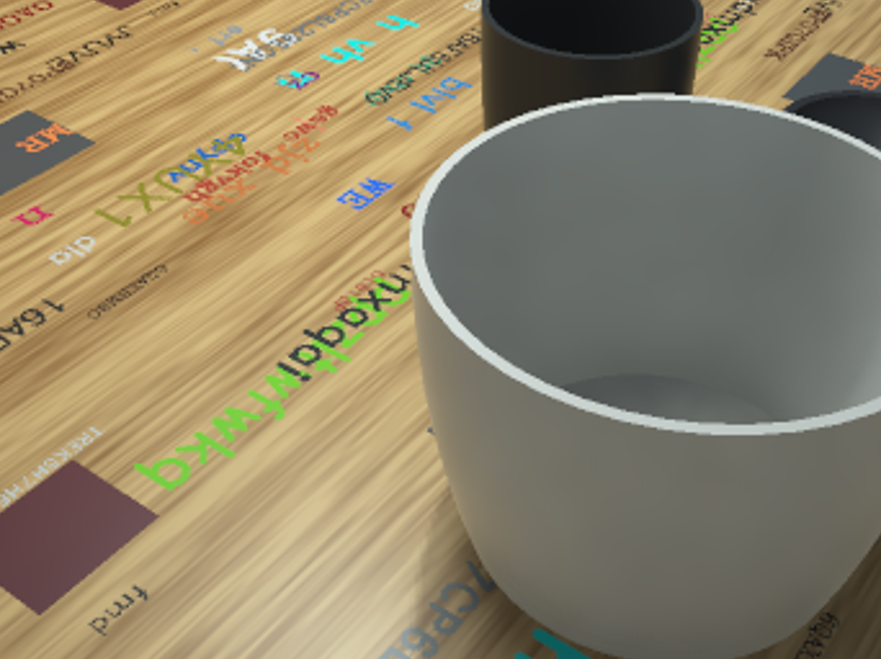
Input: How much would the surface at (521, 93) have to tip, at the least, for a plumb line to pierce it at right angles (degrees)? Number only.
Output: 89
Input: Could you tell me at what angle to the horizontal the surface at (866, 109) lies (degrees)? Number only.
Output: 51
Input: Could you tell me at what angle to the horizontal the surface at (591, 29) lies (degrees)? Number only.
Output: 88
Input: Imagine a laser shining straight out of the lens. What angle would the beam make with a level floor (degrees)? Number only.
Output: 40
